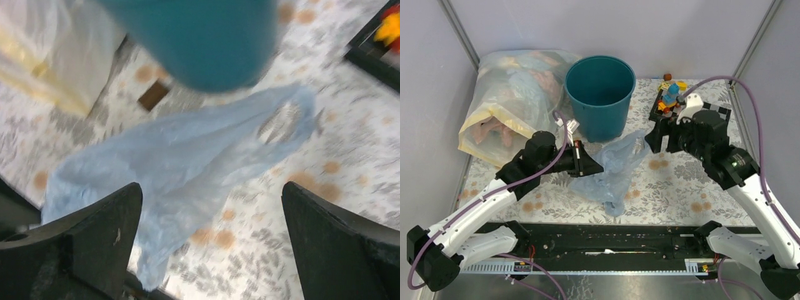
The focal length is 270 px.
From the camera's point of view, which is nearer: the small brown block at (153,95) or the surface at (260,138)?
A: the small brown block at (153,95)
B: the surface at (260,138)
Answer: B
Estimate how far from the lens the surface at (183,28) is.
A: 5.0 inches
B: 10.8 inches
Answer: B
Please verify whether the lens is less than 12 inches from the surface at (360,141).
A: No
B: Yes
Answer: A
